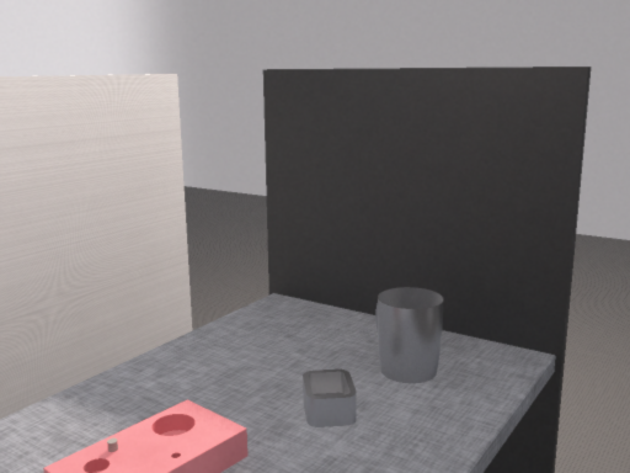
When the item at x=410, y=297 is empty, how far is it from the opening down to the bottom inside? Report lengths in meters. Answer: 0.106 m
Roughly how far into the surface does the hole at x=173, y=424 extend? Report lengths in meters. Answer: 0.022 m
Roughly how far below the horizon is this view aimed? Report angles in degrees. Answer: 14°
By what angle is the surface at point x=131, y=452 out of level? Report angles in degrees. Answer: 0°
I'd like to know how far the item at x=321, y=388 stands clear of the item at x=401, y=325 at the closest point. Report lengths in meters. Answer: 0.078 m
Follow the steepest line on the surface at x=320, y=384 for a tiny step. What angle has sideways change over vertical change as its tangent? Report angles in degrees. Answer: 0°
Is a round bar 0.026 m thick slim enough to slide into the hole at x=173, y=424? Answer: yes
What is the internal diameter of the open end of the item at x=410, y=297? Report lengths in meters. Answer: 0.091 m
